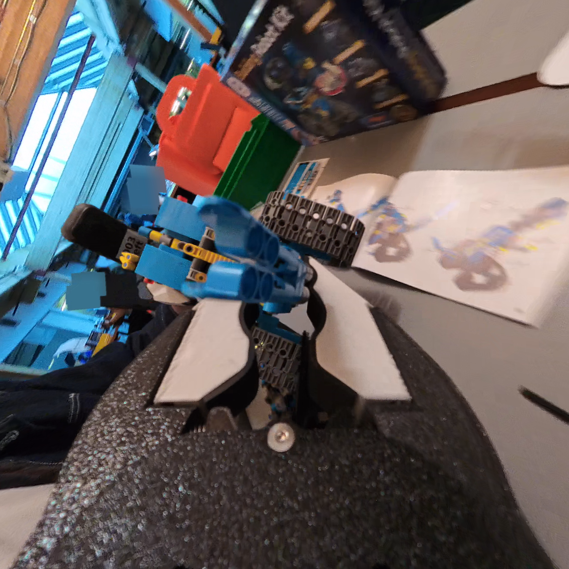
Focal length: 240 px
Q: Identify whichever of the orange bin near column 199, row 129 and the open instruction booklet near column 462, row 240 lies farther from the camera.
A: the orange bin
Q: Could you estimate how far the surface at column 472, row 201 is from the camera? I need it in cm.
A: 22.7 centimetres
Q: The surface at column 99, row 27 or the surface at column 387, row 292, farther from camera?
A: the surface at column 99, row 27
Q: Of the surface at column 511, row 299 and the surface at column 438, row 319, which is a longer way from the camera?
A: the surface at column 438, row 319
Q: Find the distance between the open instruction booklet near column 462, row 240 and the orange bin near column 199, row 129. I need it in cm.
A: 73.3 centimetres
